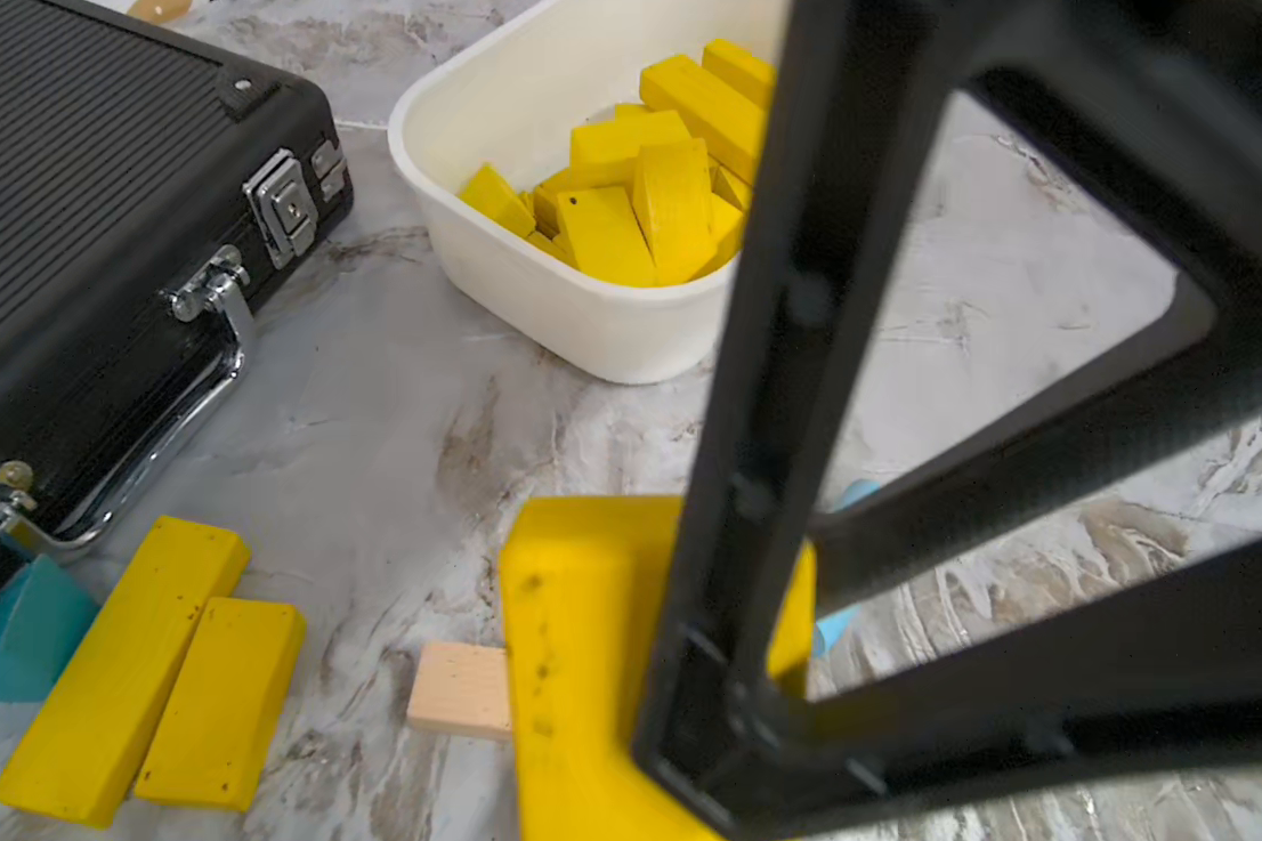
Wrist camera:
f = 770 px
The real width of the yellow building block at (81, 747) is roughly 0.033m.
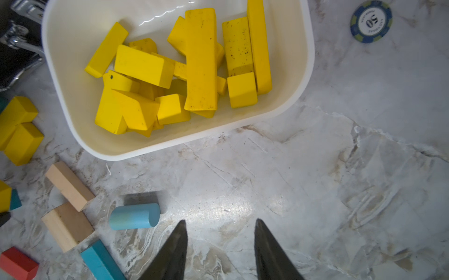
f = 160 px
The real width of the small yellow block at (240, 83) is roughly 0.029m.
